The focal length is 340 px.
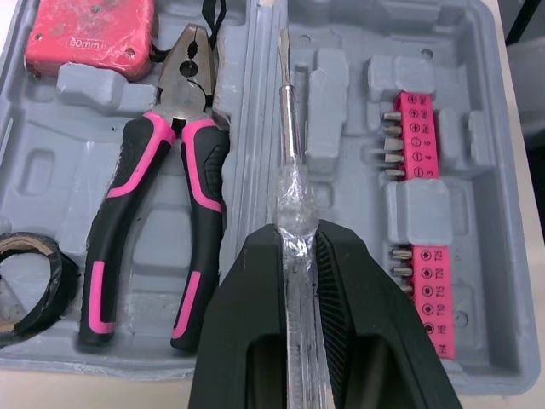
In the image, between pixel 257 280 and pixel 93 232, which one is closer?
pixel 257 280

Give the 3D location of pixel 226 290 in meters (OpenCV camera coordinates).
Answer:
(-0.010, 0.017, 0.067)

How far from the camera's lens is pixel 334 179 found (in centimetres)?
15.7

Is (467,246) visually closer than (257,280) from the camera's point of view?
No

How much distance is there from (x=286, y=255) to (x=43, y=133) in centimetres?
14.1

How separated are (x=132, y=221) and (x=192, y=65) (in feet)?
0.273

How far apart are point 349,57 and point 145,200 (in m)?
0.133

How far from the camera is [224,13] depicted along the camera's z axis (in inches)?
6.58

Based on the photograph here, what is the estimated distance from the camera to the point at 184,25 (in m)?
0.181

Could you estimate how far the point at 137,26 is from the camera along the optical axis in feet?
0.539

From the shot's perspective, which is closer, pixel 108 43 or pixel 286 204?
pixel 286 204

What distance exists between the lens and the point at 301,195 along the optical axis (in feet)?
0.305

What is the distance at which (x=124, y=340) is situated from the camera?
0.136m

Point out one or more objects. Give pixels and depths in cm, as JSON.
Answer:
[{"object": "pliers", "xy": [184, 145], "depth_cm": 15.1}, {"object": "screwdriver", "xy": [288, 118], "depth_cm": 11.3}]

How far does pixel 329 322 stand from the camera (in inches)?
2.81

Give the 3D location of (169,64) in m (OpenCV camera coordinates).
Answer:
(-0.051, -0.071, 0.164)

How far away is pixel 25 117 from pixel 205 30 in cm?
9.8

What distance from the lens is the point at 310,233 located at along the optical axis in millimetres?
90
